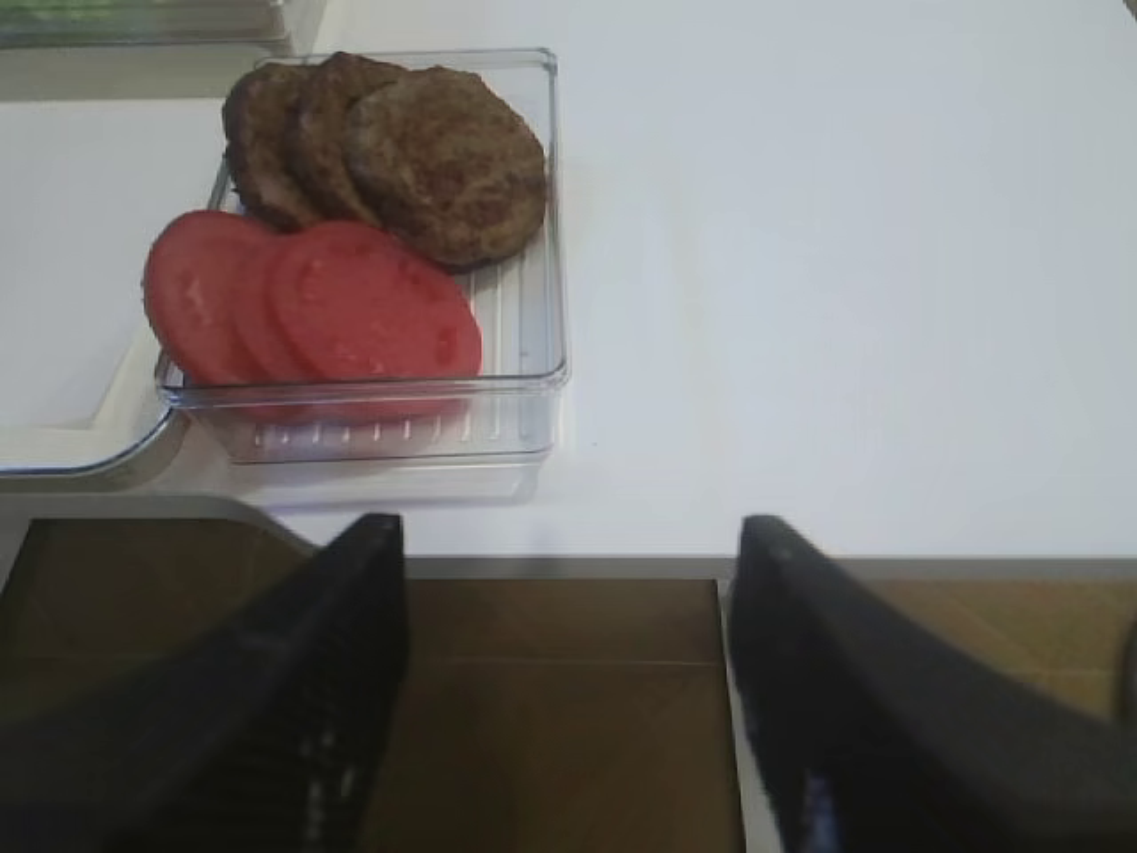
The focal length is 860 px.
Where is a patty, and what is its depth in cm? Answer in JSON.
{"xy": [448, 164], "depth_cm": 35.8}
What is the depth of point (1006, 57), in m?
0.47
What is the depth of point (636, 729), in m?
1.08
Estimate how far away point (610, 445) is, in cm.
32.3
